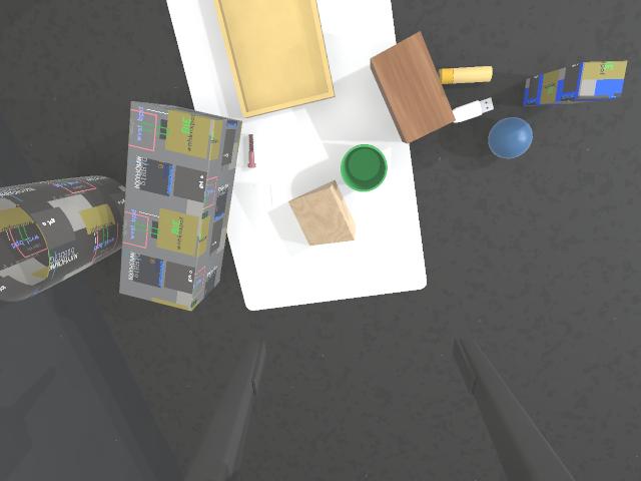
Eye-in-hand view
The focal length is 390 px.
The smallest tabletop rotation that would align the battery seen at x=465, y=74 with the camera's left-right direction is 2°.
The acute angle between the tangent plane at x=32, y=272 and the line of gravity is 1°.
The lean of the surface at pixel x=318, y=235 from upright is 45°.
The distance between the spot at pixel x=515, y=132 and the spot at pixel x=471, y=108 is 5.2 centimeters.
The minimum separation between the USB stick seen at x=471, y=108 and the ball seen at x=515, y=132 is 1.5 centimeters.
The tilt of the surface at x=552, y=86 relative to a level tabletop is 90°.
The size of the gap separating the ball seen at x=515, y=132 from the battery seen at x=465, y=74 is 4.0 centimeters.
